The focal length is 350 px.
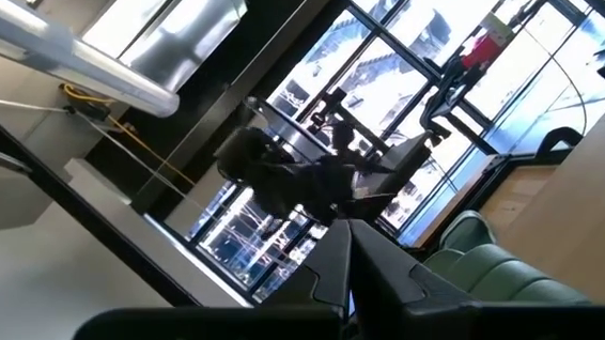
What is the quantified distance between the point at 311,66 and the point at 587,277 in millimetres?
3427

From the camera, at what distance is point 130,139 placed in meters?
3.497

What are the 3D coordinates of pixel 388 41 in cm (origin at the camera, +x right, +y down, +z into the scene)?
(84.1, -125.4, 335.5)

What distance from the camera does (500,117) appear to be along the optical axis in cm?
312.9

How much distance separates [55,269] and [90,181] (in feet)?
2.796

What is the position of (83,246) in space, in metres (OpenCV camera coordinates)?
(-1.981, 0.694, 3.220)

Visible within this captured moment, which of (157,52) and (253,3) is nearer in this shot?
(157,52)

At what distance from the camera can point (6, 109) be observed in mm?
2563

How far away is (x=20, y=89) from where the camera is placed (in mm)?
2545

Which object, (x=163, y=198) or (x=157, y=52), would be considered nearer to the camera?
(x=157, y=52)

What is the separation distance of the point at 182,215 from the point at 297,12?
232.4 cm

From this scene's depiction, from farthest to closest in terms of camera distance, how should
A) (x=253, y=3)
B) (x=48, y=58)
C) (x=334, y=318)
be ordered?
1. (x=253, y=3)
2. (x=48, y=58)
3. (x=334, y=318)

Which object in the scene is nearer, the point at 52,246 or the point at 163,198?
the point at 52,246

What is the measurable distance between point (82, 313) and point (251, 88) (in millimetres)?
2362

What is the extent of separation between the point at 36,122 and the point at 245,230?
195.2 cm

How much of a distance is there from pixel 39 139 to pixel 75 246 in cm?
97.6

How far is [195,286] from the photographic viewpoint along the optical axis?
3.157 m

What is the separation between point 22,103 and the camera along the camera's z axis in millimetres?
2640

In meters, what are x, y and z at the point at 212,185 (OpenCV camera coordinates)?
(-0.910, 0.157, 3.569)

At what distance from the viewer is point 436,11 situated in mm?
3279

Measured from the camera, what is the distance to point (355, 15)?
11.156ft

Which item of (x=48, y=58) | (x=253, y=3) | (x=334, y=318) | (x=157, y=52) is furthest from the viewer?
(x=253, y=3)

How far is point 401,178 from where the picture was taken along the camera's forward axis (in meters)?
1.134
